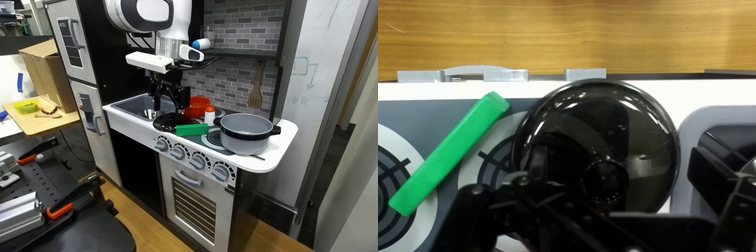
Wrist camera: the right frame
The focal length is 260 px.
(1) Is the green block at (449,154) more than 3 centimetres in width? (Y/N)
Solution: N
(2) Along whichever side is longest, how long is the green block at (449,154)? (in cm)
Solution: 9.5 centimetres
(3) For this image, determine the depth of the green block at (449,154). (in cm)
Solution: 16.2 centimetres
